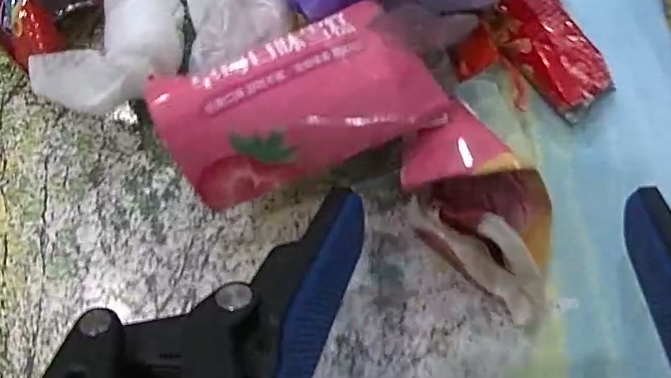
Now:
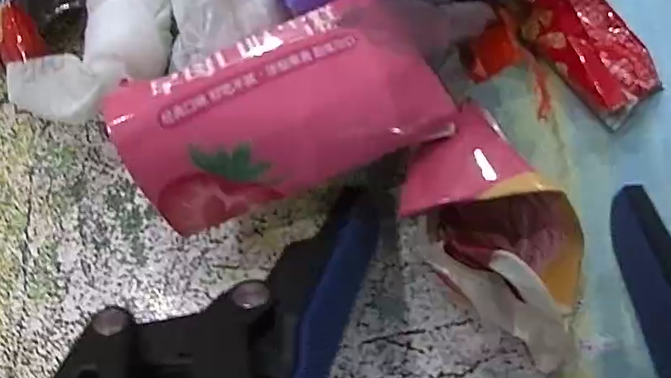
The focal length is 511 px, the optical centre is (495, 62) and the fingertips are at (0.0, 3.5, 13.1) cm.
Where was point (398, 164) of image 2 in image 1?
[391, 150]
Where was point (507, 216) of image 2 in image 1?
[486, 194]
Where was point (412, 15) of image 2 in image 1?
[414, 24]
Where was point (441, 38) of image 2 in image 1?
[438, 43]
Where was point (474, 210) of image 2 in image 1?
[458, 189]
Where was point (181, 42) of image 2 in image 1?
[201, 41]
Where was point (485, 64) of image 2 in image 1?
[468, 65]
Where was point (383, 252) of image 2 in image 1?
[378, 227]
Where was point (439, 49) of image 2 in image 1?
[435, 52]
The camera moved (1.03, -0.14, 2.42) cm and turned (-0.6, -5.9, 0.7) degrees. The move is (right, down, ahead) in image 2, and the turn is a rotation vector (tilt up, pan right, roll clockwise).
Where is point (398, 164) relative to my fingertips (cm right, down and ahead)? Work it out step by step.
In image 1: (391, 150)
Lens distortion: small
With the camera's turn undone = (391, 150) rotated by (0.6, 5.9, -0.7) degrees = (446, 144)
Shift in x = 446 − 398 = 48 px
Pixels from centre = 446 − 495 = -49 px
Depth = (focal length × move right − pixels from centre × move ahead) / shift = (511 × 1.03 − (-49) × 2.42) / 48 = (526.33 − (-118.58)) / 48 = 644.91 / 48 = 13.4 cm
Right of the camera = (x − centre x) × depth / focal length = (398 − 495) × 13.4 / 511 = -2.5 cm
Down from the camera = (y − centre y) × depth / focal length = (164 − 62) × 13.4 / 511 = 2.7 cm
From the fingertips = (right, down, depth) − fingertips = (-2.5, 2.7, 13.4) − (0.0, 3.5, 13.1) = (-2.5, -0.8, 0.3) cm
Would closing now pinch that exact spot? maybe
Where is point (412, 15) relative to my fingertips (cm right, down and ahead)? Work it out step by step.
In image 1: (414, 24)
Lens distortion: small
With the camera's turn undone = (414, 24) rotated by (0.6, 5.9, -0.7) degrees = (467, 20)
Shift in x = 467 − 412 = 55 px
Pixels from centre = 467 − 495 = -28 px
Depth = (focal length × move right − pixels from centre × move ahead) / shift = (511 × 1.03 − (-28) × 2.42) / 55 = (526.33 − (-67.76)) / 55 = 594.09 / 55 = 10.8 cm
Right of the camera = (x − centre x) × depth / focal length = (412 − 495) × 10.8 / 511 = -1.8 cm
Down from the camera = (y − centre y) × depth / focal length = (15 − 62) × 10.8 / 511 = -1.0 cm
From the fingertips = (right, down, depth) − fingertips = (-1.8, -1.0, 10.8) − (0.0, 3.5, 13.1) = (-1.8, -4.5, -2.3) cm
Would closing now pinch that exact spot? no
